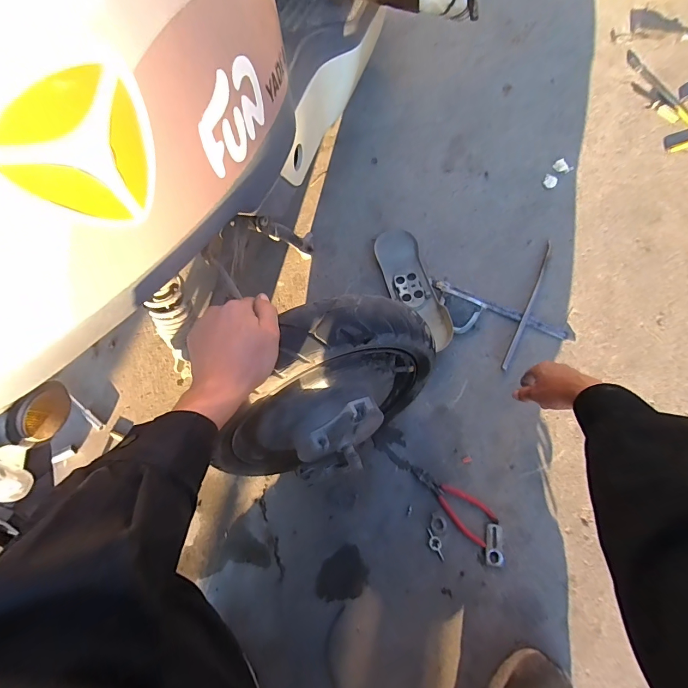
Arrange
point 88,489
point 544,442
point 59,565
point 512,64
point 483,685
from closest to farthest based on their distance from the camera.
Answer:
point 59,565 < point 88,489 < point 483,685 < point 544,442 < point 512,64

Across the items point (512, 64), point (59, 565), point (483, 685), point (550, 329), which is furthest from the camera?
point (512, 64)

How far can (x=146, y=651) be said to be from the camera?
0.22 metres

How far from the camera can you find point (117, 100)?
239 mm

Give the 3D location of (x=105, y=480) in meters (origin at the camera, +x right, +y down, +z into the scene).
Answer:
(-0.164, 0.094, 0.256)

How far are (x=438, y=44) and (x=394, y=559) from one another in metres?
1.18

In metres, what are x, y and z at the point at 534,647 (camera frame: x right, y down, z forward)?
(0.265, 0.423, 0.517)

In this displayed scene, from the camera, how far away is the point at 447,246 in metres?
0.80

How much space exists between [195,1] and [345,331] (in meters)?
0.28

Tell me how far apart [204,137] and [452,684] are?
0.73 m

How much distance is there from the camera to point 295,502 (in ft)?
2.08

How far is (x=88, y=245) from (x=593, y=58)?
1.28 meters

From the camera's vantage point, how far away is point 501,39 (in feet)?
3.04

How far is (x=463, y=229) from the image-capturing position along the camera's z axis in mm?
818

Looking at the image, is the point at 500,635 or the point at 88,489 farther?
the point at 500,635

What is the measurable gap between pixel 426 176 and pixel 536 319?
0.40 m

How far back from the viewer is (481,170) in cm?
85.4

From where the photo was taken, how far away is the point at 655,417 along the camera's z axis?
35.0 centimetres

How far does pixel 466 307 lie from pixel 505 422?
0.723 feet

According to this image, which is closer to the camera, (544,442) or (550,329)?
(544,442)

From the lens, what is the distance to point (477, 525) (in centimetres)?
59.2

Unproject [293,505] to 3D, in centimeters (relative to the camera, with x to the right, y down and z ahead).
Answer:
(-8.7, 27.6, 63.4)

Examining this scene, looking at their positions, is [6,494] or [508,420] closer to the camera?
[6,494]
